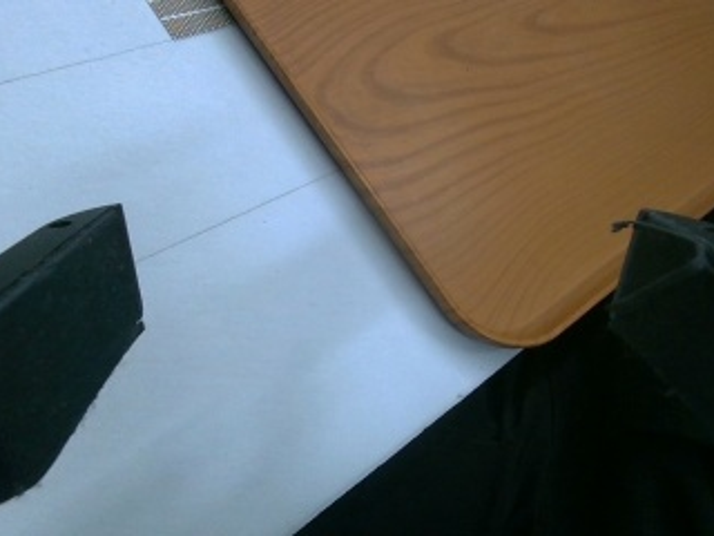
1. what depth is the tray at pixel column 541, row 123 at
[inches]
The camera is 10.1 in from the tray at pixel column 541, row 123.
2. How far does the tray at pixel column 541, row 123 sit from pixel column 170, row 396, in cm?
roughly 22.1 cm
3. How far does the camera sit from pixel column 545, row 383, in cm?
Its depth is about 25.7 cm.
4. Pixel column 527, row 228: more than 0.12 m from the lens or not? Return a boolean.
true
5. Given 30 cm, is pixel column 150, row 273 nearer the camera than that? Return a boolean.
true
